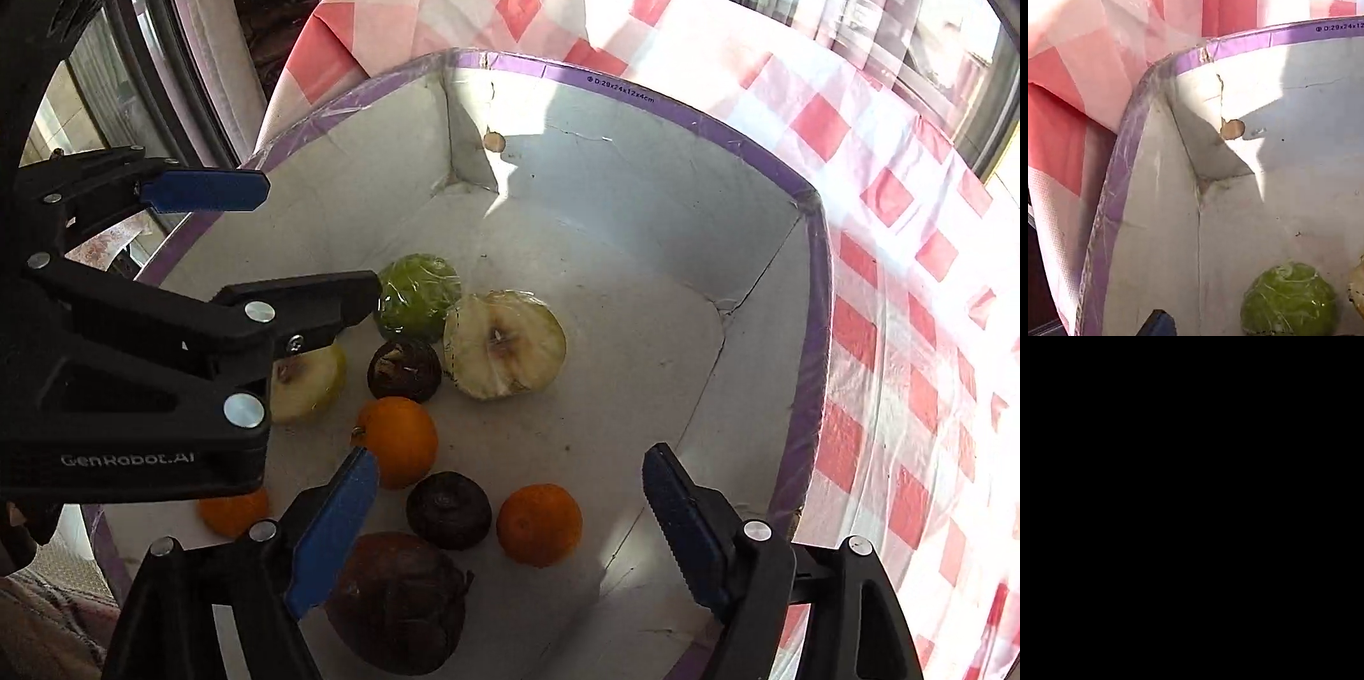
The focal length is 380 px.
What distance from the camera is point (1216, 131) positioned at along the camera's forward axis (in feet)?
0.868

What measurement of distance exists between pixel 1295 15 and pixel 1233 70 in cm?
19.5

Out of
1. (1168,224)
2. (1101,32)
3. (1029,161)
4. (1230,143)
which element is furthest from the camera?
(1230,143)

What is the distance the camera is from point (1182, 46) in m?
0.344

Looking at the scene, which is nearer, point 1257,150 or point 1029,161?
point 1029,161

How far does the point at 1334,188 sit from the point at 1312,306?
0.342 ft

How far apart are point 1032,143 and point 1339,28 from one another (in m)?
0.176

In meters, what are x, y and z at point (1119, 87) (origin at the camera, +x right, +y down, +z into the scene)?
(-0.041, -0.042, 0.196)

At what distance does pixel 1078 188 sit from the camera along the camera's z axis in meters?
0.166

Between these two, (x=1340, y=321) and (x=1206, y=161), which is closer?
(x=1340, y=321)

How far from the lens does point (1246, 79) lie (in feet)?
0.768

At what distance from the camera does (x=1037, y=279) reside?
112.1 centimetres

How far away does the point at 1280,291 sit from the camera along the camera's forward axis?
197mm

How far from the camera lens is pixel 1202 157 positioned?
10.97 inches

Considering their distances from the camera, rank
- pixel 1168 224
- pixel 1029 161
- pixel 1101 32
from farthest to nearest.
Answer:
1. pixel 1168 224
2. pixel 1101 32
3. pixel 1029 161

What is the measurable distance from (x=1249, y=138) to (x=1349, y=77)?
0.083 m

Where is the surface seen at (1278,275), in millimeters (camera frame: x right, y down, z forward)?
(46, 61, 206)

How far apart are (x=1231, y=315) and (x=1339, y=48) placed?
182 millimetres

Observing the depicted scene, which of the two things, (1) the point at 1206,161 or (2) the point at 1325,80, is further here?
(1) the point at 1206,161

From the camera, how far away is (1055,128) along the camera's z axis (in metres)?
0.158

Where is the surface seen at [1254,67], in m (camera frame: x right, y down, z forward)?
(0.034, -0.062, 0.228)

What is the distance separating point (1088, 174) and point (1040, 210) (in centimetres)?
3.4

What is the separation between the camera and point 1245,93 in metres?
0.243
